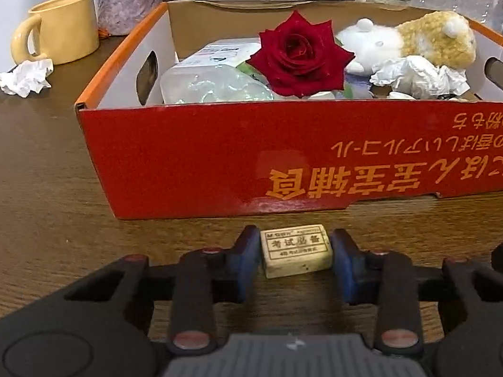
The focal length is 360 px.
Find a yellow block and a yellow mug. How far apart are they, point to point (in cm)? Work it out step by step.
Yellow block: pixel (289, 249), depth ≈ 15.2 cm
Yellow mug: pixel (62, 24), depth ≈ 34.7 cm
Offset in the image plane ≈ 34.6 cm
Depth offset = 34.7 − 15.2 = 19.5 cm
Distance = √(offset in the image plane² + depth offset²) = √(34.6² + 19.5²) = 39.7 cm
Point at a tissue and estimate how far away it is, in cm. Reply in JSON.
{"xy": [413, 76], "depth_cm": 28.2}
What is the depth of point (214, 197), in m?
0.175
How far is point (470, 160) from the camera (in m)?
0.187
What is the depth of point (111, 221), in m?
0.177
